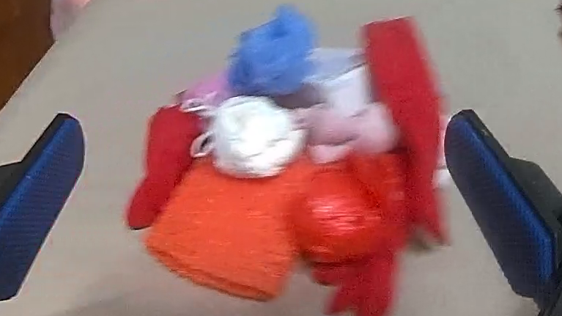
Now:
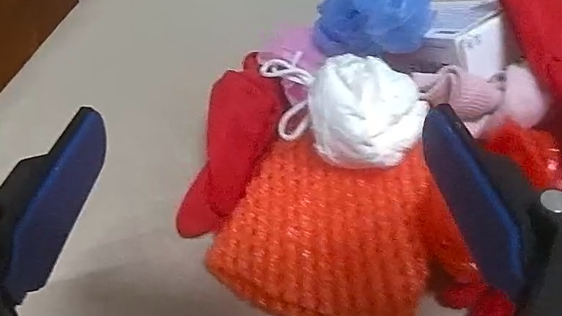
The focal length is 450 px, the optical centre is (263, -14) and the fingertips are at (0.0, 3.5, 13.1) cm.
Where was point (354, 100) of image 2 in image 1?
[239, 130]
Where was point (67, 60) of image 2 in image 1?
[41, 98]
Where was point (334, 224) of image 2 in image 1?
[230, 217]
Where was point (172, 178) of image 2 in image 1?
[123, 186]
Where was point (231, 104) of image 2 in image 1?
[162, 132]
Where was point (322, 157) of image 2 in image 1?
[220, 169]
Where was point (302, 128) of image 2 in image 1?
[210, 149]
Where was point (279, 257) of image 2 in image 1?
[193, 239]
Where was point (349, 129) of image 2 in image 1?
[233, 150]
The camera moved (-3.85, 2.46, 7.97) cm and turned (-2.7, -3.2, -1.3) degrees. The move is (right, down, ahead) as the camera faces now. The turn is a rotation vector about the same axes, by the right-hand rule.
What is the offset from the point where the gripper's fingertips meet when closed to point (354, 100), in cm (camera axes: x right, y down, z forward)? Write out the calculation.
Same point in image 1: (239, 130)
Lens distortion: small
Corrected for the turn = (239, 130) rotated by (2.7, 3.2, 1.3) degrees = (261, 106)
Shift in x = 261 − 354 = -93 px
Pixels from centre = 261 − 263 = -2 px
Depth = (focal length × move right − pixels from centre × move ahead) ÷ shift = (450 × (-3.85) − (-2) × 7.97) ÷ (-93) = (-1732.5 − (-15.94)) ÷ (-93) = -1716.56 ÷ (-93) = 18.5 cm
Right of the camera ≈ 3.9 cm
Down from the camera ≈ 4.8 cm
Offset = (right, down, depth) − fingertips = (3.9, 4.8, 18.5) − (0.0, 3.5, 13.1) = (3.9, 1.3, 5.4) cm
Would the fingertips close on that exact spot? no
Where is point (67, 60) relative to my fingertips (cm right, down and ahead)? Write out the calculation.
Same point in image 1: (41, 98)
Lens distortion: too large to triangulate
Estimated depth ≈ 33.1 cm
Right of the camera ≈ -15.6 cm
Down from the camera ≈ 5.9 cm
Offset = (right, down, depth) − fingertips = (-15.6, 5.9, 33.1) − (0.0, 3.5, 13.1) = (-15.6, 2.4, 20.0) cm
Would the fingertips close on that exact spot? no
